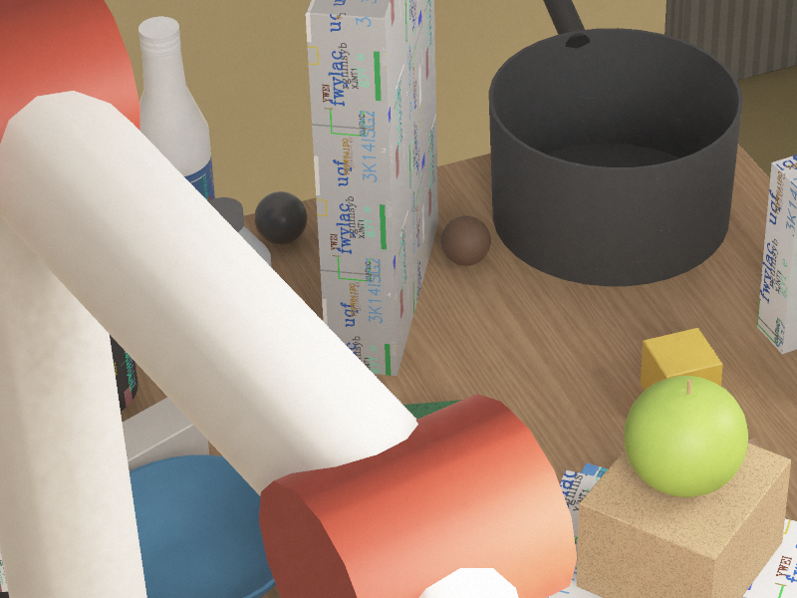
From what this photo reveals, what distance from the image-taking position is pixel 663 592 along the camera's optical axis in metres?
1.486

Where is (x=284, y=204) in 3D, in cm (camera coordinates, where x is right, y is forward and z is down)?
(-9.1, 189.8, -7.5)

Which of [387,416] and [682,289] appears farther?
[682,289]

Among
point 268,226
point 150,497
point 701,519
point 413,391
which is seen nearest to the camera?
point 701,519

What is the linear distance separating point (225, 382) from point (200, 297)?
38mm

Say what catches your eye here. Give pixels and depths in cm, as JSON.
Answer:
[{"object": "box", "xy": [681, 532], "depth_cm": 146.1}]

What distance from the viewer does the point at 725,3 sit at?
3.302 meters

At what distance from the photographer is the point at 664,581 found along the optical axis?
1.479m

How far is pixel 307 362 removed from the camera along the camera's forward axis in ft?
3.282

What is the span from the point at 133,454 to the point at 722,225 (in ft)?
1.732

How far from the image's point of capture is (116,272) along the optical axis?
40.00 inches

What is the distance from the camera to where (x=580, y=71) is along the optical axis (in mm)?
1971

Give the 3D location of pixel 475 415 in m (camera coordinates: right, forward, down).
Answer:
(0.033, 1.002, 0.049)

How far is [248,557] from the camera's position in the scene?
5.379ft

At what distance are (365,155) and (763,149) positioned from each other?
66.30 inches

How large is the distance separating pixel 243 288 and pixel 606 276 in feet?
2.899

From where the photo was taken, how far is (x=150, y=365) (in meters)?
1.022

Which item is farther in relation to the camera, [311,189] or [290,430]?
[311,189]
